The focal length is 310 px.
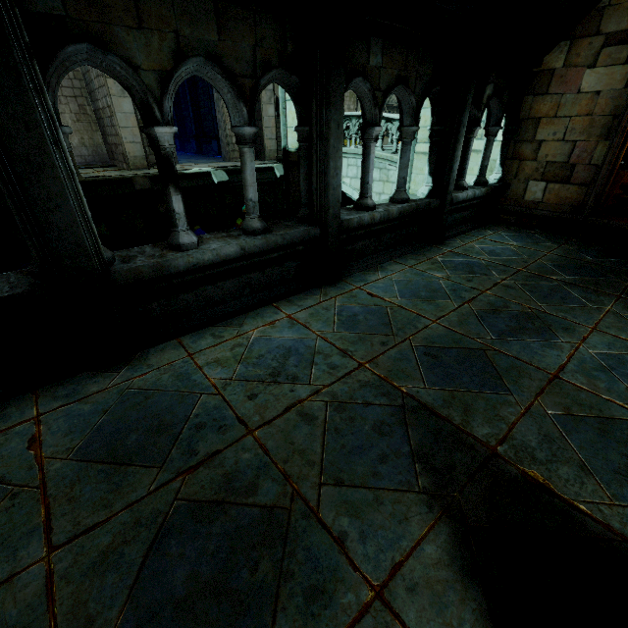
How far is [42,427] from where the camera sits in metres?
2.69

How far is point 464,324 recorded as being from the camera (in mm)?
4055

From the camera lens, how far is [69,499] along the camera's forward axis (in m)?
2.15

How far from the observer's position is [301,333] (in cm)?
391

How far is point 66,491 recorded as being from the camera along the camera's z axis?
221 cm

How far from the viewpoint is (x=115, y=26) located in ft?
8.67

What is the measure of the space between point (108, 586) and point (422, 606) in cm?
171

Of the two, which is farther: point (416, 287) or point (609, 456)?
point (416, 287)

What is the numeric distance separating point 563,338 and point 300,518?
369cm

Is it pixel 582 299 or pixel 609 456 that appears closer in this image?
pixel 609 456

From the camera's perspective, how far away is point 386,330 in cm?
395

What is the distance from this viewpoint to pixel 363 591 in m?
1.71

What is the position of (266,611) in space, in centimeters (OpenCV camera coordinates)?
(-25, 156, 164)

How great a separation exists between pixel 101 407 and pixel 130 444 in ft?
1.97

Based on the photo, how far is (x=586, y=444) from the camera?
8.21 feet

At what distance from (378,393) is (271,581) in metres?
1.67

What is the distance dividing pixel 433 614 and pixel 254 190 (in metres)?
4.18

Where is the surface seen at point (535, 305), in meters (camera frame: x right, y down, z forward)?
(3.15, -0.12, 4.46)

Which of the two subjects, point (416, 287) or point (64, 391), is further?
point (416, 287)

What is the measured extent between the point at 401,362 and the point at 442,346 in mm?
602

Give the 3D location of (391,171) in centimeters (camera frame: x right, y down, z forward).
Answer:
(276, -512, 1125)

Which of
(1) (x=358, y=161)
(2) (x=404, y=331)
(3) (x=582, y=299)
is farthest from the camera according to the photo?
(1) (x=358, y=161)

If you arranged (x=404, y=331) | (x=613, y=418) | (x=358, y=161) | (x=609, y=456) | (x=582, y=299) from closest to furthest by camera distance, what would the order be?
(x=609, y=456), (x=613, y=418), (x=404, y=331), (x=582, y=299), (x=358, y=161)
